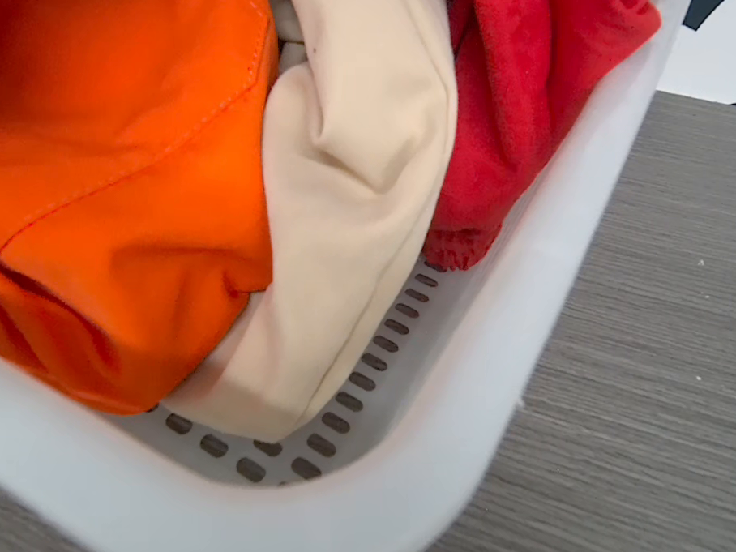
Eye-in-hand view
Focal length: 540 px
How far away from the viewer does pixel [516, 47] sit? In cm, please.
In this image, the depth of pixel [516, 47] is roughly 15.4 centimeters.

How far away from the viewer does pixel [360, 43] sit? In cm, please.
In this image, the depth of pixel [360, 43] is roughly 14.0 centimeters.

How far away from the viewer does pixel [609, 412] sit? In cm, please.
In this image, the depth of pixel [609, 412] is roughly 20.9 centimeters.

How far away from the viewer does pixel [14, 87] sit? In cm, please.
In this image, the depth of pixel [14, 87] is roughly 14.5 centimeters.

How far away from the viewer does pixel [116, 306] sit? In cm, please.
In this image, the depth of pixel [116, 306] is roughly 13.2 centimeters.

